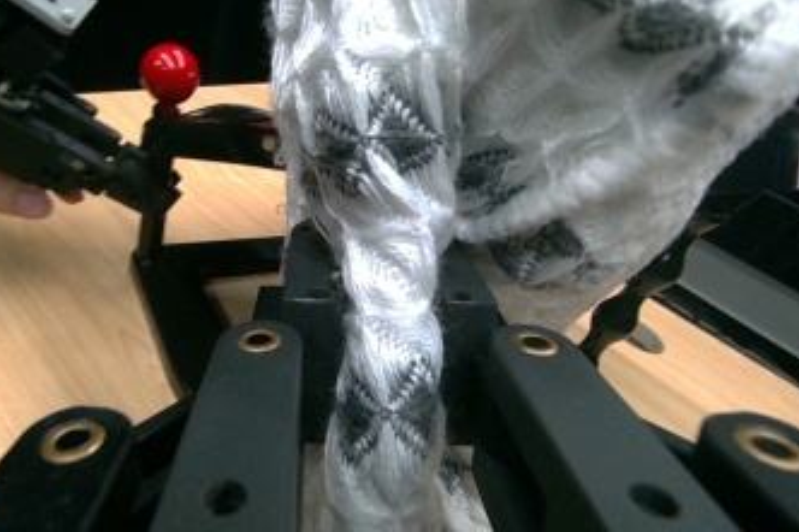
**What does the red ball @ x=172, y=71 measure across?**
0.031 metres

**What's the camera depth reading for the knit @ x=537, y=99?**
0.085 metres

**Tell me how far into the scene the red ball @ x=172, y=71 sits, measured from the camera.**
0.286 metres

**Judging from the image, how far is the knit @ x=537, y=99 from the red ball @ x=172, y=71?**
0.244 metres

